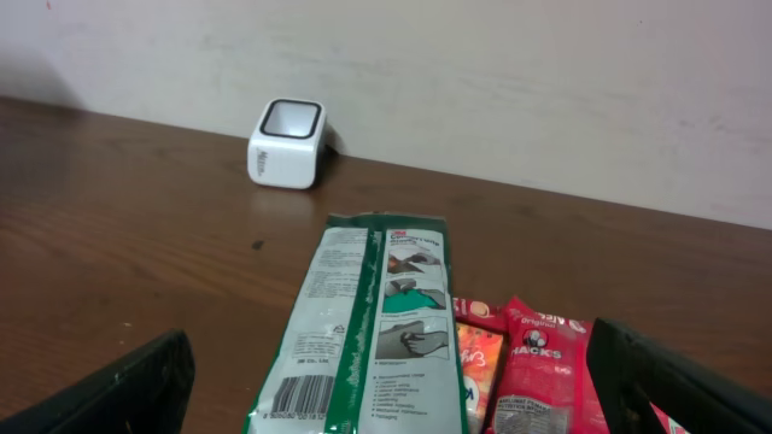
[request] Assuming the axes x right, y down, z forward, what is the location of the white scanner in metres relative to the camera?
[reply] (-0.123, -0.083, 0.496)
